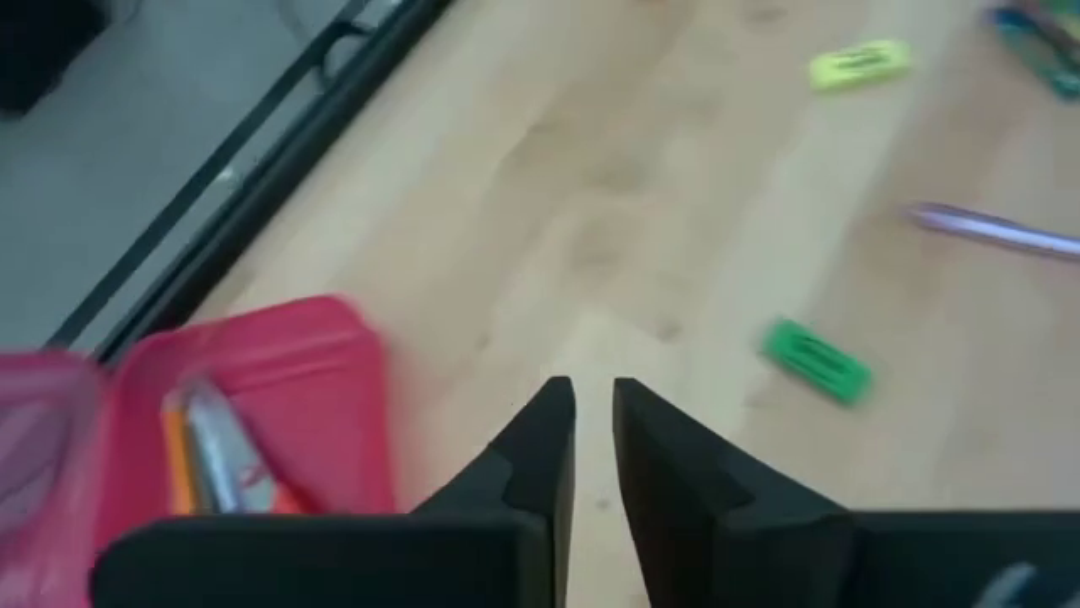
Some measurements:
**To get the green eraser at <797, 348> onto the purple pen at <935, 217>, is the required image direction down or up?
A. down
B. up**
B

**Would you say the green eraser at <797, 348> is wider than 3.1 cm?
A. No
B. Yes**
A

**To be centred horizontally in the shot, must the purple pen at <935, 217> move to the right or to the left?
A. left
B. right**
A

